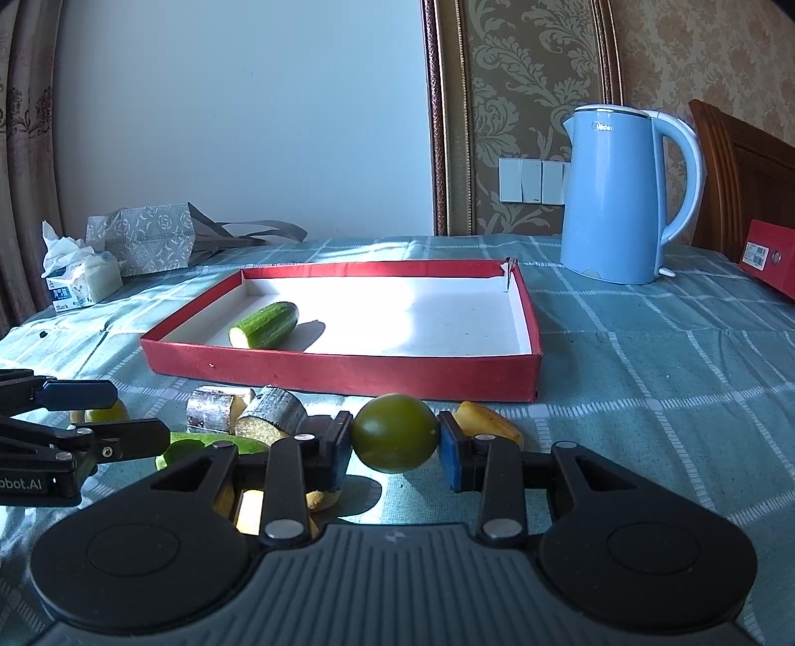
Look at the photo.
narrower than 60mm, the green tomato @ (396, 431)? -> yes
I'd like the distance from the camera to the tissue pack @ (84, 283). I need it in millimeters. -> 455mm from the camera.
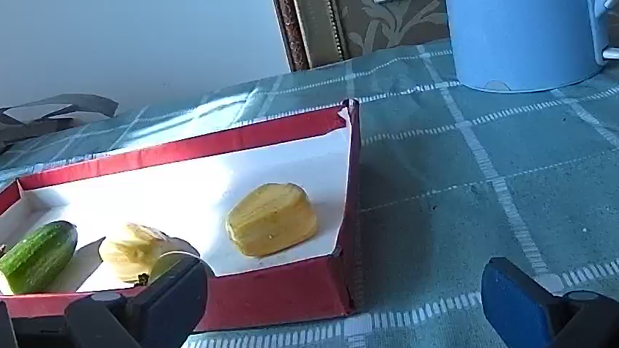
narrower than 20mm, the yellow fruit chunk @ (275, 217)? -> no
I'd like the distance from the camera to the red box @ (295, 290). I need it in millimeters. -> 235mm from the camera.
